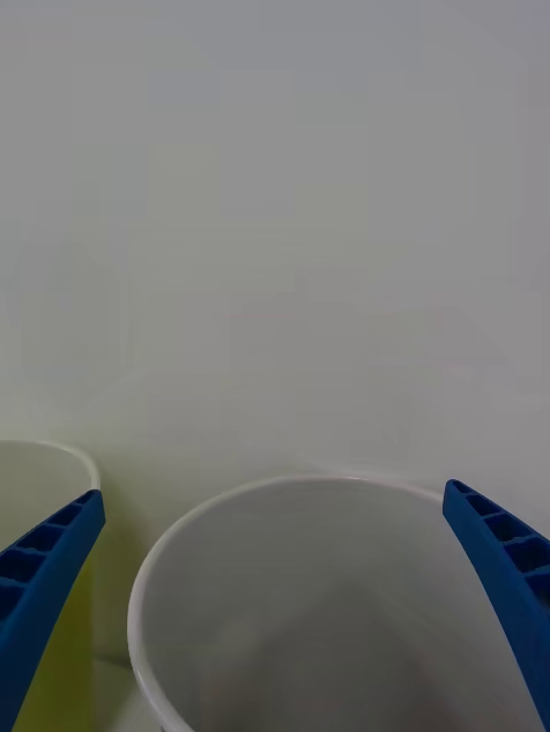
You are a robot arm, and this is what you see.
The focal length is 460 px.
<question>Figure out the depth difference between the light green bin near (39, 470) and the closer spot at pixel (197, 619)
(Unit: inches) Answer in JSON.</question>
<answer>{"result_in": 3.9}</answer>
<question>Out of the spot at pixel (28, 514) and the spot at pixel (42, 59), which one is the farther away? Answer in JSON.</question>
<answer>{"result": "spot at pixel (28, 514)"}</answer>
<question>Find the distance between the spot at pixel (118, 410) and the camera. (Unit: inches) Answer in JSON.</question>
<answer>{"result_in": 13.7}</answer>
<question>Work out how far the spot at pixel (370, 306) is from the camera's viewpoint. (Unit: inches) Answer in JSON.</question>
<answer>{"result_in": 10.9}</answer>
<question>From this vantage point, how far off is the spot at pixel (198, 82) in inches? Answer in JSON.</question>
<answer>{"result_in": 10.6}</answer>
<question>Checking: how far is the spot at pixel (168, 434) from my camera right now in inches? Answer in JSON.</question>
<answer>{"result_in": 13.4}</answer>
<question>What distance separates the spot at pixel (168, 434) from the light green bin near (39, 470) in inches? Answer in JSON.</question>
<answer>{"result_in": 3.9}</answer>
